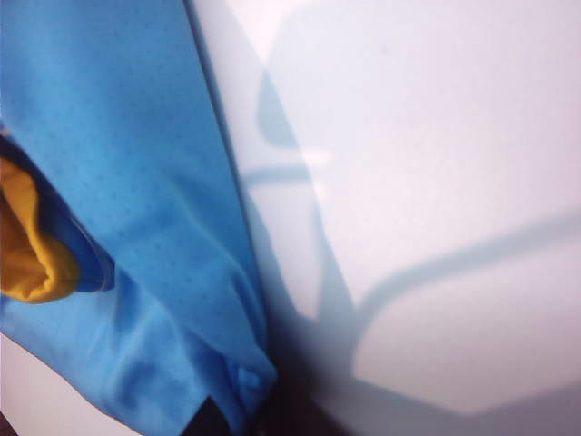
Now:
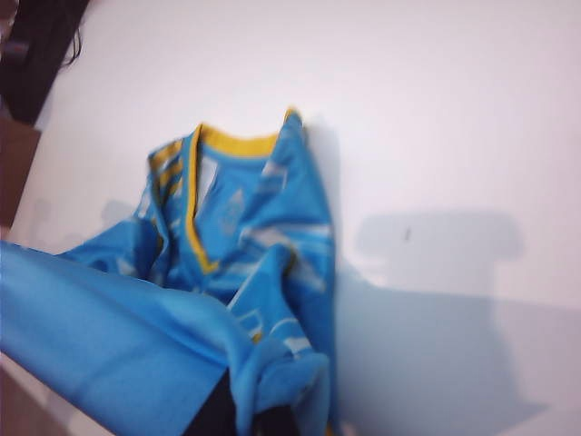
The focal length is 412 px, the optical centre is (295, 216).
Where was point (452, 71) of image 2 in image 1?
out of view
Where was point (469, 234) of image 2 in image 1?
out of view
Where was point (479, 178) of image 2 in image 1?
out of view
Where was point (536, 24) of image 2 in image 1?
out of view
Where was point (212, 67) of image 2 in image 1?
out of view
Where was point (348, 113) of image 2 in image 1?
out of view
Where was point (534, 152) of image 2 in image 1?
out of view
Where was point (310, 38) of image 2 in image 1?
out of view
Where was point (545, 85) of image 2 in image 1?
out of view
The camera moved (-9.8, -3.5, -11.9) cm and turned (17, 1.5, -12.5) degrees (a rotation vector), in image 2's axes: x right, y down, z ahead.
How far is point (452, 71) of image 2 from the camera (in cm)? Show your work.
Match in image 1: out of view, so can't triangulate
Depth ≈ 25.1 cm
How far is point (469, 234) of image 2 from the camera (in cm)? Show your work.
Match in image 1: out of view, so can't triangulate
Depth ≈ 22.3 cm
